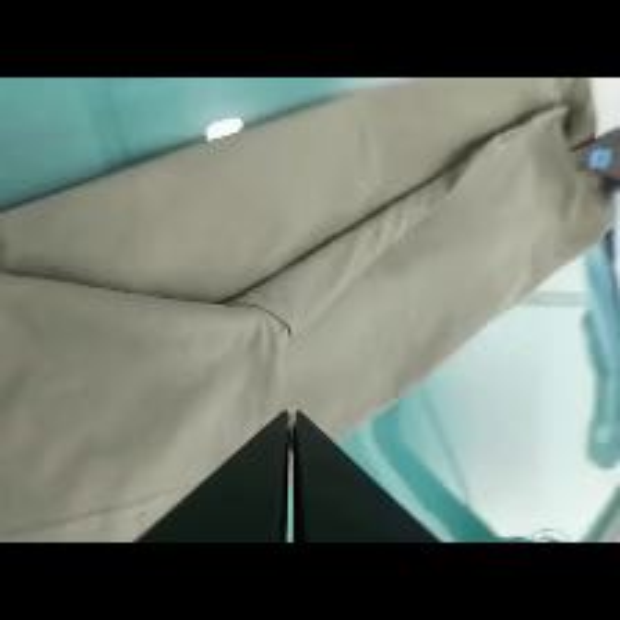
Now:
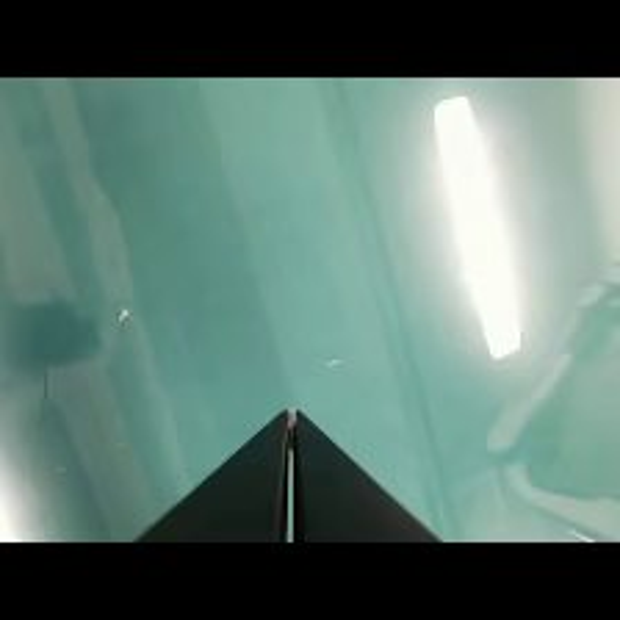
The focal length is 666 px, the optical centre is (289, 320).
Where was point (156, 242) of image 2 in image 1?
out of view
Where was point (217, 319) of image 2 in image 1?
out of view
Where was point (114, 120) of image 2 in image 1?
out of view
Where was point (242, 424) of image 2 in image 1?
out of view
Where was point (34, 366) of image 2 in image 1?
out of view
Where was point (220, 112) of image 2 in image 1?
out of view
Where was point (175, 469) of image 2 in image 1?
out of view
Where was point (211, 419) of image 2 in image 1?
out of view
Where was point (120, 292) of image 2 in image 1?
out of view
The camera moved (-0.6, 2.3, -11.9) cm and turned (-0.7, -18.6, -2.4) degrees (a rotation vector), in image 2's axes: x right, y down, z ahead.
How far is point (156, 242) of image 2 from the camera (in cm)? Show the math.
Same point in image 1: out of view, so can't triangulate
Depth ~ 37.0 cm
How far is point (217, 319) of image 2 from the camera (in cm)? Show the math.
Same point in image 1: out of view, so can't triangulate
Depth ~ 38.7 cm
